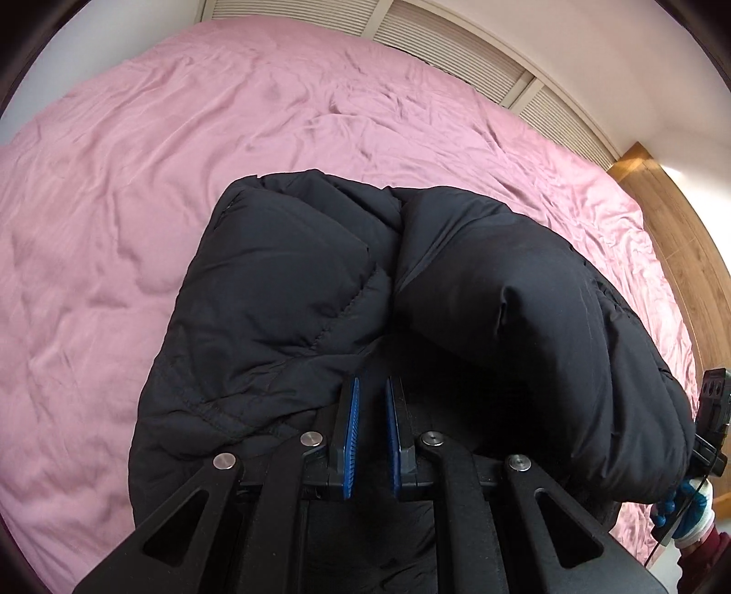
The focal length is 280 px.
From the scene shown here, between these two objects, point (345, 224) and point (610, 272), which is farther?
point (610, 272)

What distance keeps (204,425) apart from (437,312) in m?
0.110

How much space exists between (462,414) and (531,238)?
9.0 cm

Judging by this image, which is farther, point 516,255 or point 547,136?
point 547,136

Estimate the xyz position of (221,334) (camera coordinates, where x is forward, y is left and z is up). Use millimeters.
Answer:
(113, 66, -11)

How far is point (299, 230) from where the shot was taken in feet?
0.460

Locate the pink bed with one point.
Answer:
(136, 136)

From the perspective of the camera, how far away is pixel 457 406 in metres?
0.120

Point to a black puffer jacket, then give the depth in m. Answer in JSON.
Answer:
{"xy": [292, 292], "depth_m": 0.128}

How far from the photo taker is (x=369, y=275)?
153mm

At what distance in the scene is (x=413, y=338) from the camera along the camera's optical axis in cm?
13.1

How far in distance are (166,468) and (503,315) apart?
0.521 feet

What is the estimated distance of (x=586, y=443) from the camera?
0.250 ft

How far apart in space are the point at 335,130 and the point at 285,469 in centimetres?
35.8

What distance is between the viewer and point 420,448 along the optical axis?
0.238 feet

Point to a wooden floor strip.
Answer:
(675, 228)

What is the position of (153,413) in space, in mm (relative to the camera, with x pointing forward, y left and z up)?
(94, 99, -47)

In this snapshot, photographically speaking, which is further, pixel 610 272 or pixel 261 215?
pixel 610 272

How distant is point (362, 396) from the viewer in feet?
0.395

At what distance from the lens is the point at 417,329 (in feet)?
0.420
